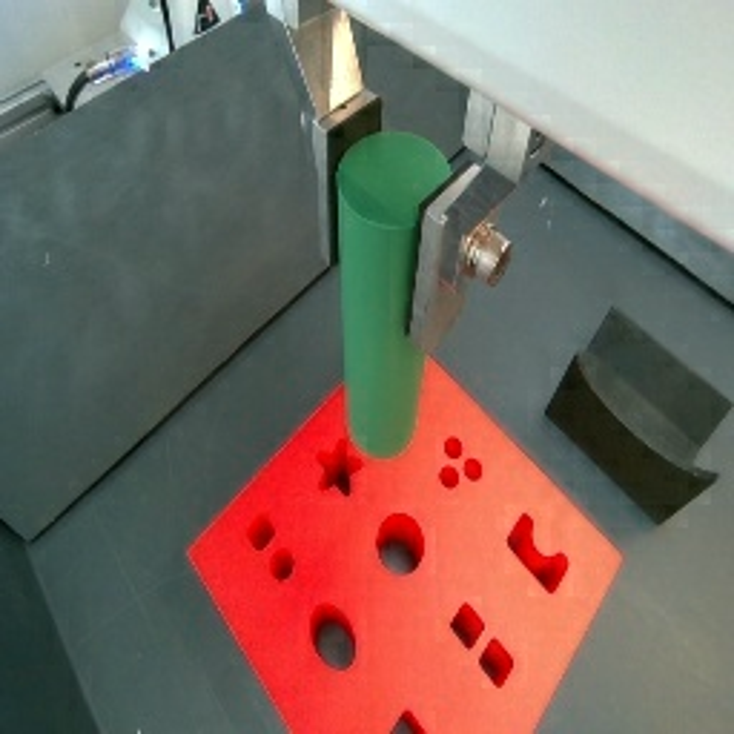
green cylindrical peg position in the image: [382, 316]
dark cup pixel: can't see any dark cup
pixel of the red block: [474, 511]
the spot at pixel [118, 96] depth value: 0.381 meters
